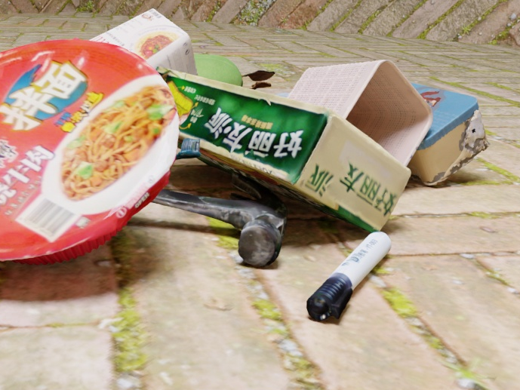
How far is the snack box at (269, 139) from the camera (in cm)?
60.2
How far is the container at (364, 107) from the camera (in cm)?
66.6
